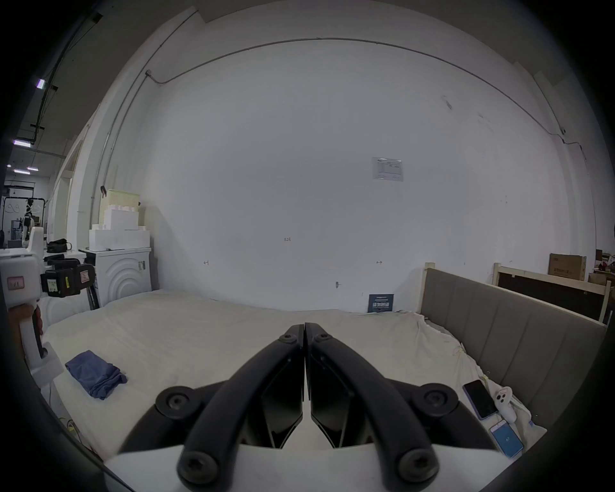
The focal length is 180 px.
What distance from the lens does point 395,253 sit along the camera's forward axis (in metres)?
1.07

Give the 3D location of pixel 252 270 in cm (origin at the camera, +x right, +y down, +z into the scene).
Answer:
(-37.0, 16.3, 117.9)

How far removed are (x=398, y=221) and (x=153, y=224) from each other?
6.715ft

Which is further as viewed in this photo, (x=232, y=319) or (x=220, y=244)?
(x=220, y=244)

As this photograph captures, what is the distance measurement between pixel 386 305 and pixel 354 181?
82.4 cm

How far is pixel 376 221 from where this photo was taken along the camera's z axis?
1.07m

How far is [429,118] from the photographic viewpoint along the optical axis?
985mm

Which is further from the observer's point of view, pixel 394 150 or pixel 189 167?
pixel 189 167

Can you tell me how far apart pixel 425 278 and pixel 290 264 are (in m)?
0.92

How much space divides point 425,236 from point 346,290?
63.5 centimetres

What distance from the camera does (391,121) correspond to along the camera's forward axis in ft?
3.38

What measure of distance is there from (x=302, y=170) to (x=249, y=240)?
582mm

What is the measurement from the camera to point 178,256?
1272 mm

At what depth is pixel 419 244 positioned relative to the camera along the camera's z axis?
3.424ft

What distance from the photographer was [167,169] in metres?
1.27

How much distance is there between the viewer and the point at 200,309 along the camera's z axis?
0.97 meters

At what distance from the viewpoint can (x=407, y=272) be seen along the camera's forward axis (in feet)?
3.47

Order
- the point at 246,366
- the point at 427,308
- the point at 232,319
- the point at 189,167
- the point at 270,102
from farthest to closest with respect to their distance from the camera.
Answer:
the point at 189,167
the point at 270,102
the point at 427,308
the point at 232,319
the point at 246,366

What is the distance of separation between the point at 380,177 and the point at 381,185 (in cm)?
5.7

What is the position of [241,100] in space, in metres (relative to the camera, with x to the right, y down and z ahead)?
(-0.569, -1.244, 1.159)

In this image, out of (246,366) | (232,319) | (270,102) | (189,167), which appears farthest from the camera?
(189,167)

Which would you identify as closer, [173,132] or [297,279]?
[297,279]

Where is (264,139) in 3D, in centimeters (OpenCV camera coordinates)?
(-31.3, -77.5, 114.5)
